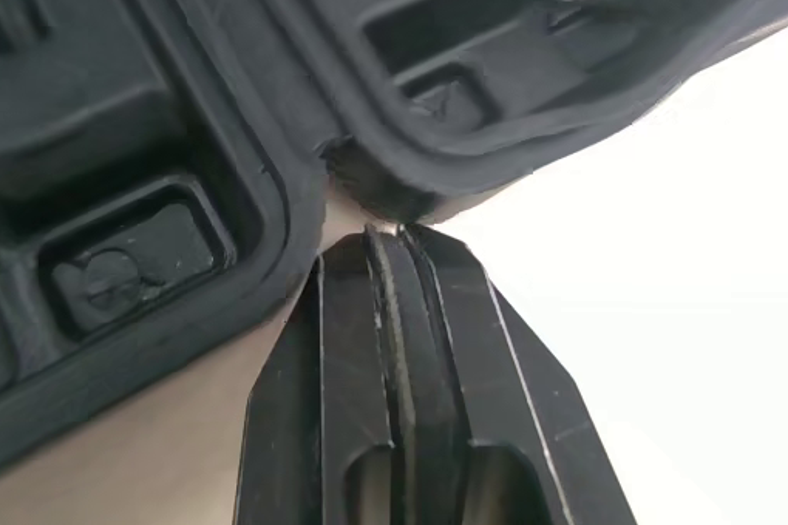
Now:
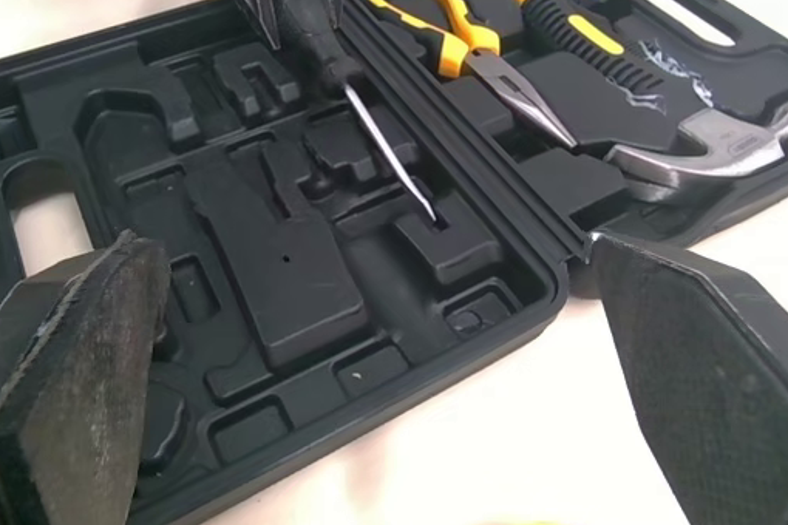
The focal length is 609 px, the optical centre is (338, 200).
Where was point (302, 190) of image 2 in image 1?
out of view
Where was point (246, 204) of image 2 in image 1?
out of view
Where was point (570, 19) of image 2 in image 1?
out of view
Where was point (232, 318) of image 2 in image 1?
out of view
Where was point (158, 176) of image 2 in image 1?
out of view
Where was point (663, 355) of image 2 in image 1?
on the gripper
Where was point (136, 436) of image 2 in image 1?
on the gripper
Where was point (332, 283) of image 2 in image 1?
out of view
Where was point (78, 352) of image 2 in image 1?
on the gripper
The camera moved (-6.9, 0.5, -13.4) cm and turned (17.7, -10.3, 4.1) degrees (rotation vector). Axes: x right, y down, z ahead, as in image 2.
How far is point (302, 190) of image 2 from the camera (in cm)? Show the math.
Same point in image 1: out of view, so can't triangulate
Depth by eye: about 26.4 cm
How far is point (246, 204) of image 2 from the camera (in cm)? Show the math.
Same point in image 1: out of view, so can't triangulate
Depth by eye: about 25.5 cm
